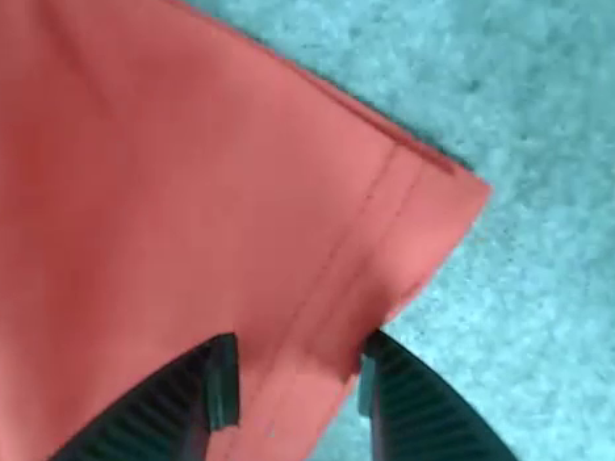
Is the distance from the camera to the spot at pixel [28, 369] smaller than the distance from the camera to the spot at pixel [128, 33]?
No
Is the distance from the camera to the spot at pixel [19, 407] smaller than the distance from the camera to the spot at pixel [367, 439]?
Yes
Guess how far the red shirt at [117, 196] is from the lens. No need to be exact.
112 mm
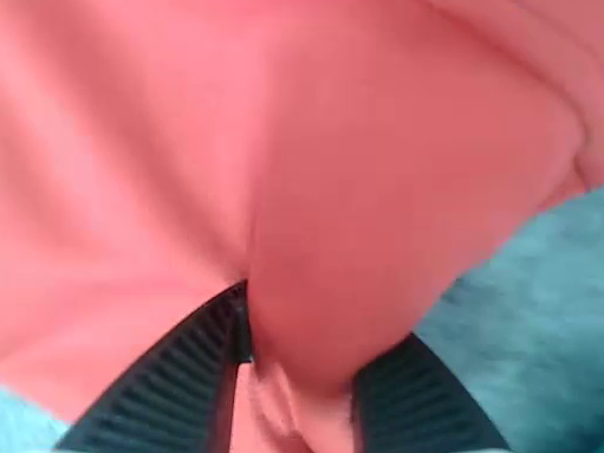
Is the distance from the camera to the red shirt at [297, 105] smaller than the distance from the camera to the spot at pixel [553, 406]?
Yes
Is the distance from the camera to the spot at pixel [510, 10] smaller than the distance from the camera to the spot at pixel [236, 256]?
Yes
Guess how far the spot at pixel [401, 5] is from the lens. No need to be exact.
107 mm
